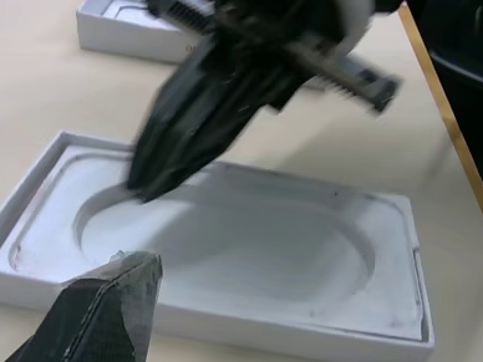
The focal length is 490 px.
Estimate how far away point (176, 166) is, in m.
0.19
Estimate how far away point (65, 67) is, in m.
0.31
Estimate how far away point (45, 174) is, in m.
0.22
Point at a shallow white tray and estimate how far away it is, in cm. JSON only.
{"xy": [290, 265], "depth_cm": 22.2}
